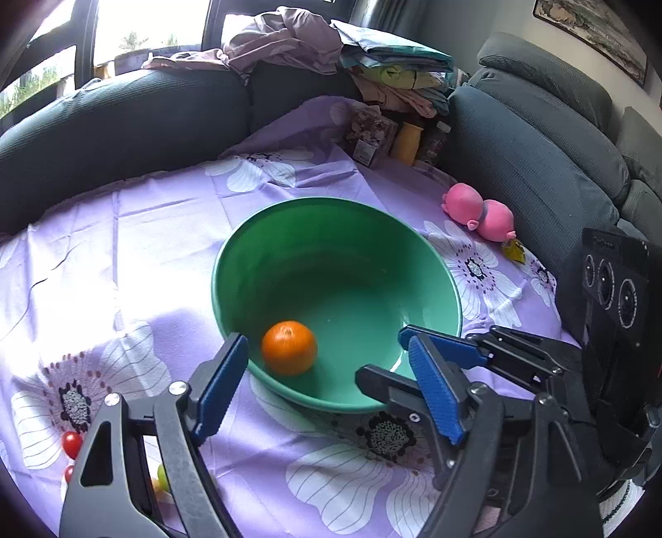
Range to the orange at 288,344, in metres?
0.185 metres.
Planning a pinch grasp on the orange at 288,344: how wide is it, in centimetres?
4.4 centimetres.
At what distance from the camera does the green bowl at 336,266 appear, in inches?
11.3 inches.
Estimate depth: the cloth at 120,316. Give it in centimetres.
16.6 centimetres.
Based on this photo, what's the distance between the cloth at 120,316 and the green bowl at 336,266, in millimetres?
234 millimetres.
